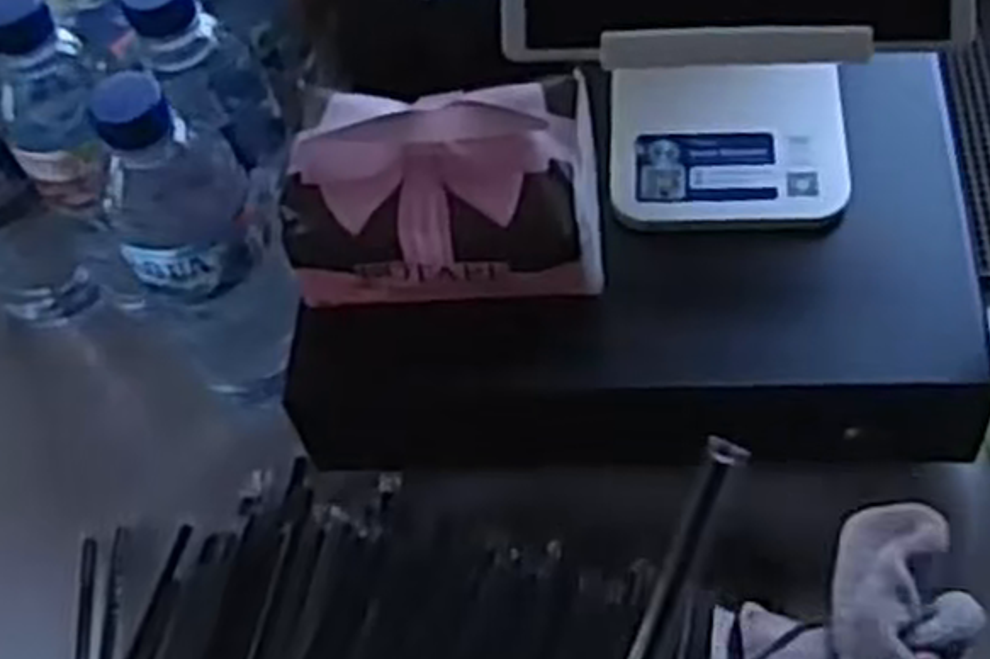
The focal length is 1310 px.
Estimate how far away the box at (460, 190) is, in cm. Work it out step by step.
Endpoints: (282, 190), (598, 190)
Actual span ≈ 14.9 cm
Apparent span = 598 - 282 = 316 px
Depth = focal length * actual span / apparent span = 1310 * 14.9 / 316 = 61.8 cm
